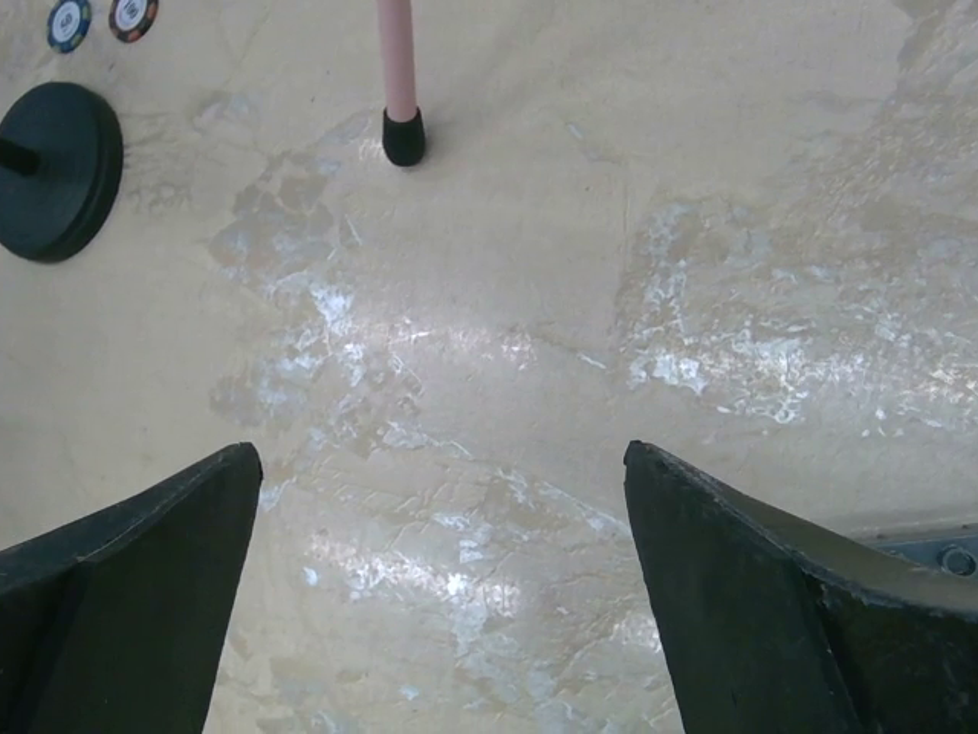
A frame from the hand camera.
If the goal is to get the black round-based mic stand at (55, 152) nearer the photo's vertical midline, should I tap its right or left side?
left
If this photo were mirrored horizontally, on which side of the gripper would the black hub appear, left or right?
right
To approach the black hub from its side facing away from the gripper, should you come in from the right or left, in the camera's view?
left
